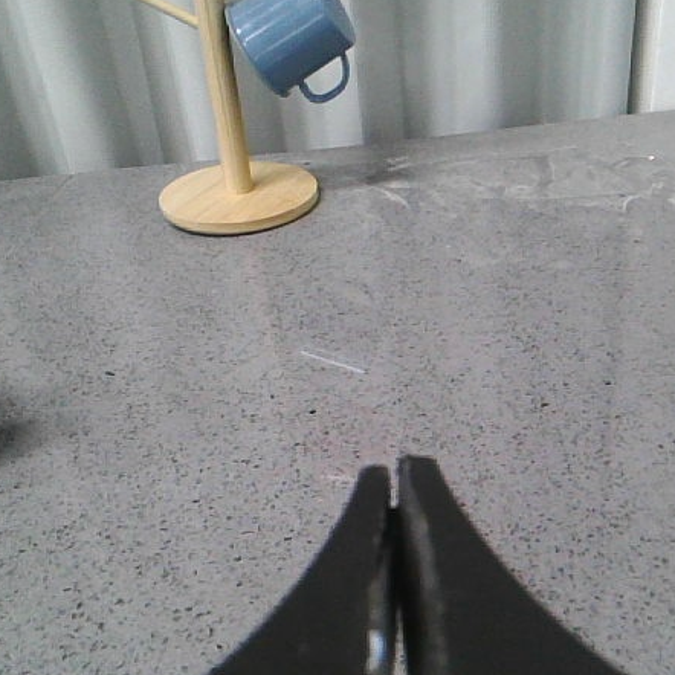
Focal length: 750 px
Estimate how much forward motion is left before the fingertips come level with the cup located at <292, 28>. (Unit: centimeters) 43.8 centimeters
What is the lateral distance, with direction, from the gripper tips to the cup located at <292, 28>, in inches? 2.6 inches to the left
